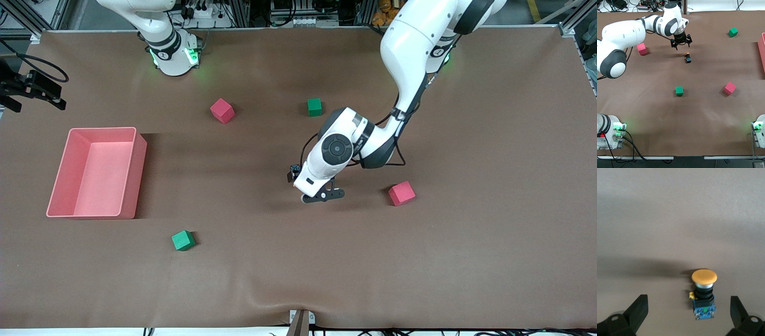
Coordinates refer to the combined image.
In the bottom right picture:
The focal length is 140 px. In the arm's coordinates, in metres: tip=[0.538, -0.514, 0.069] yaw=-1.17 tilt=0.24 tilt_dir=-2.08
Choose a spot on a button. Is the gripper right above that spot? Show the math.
Button: at (704, 294)
Spot straight below the gripper: (685, 276)
Offset right in the picture ≈ 0.027 m
Offset up in the picture ≈ -0.021 m
Picture right, in the arm's axes = (cos(yaw), sin(yaw)) = (cos(-1.17), sin(-1.17)) = (0.390, -0.921)
Picture up, in the arm's axes = (-sin(yaw), cos(yaw)) = (0.921, 0.390)
Move = offset right * picture right + offset up * picture up = 0.027 * (0.390, -0.921) + (-0.021) * (0.921, 0.390) = (-0.009, -0.033) m
Target = tip + move = (0.538, -0.514) + (-0.009, -0.033) = (0.529, -0.547) m
Length of the move = sqrt((-0.009)^2 + (-0.033)^2) = 0.034 m
Lined up (within 0.02 m)? 0.034 >= 0.02, so no
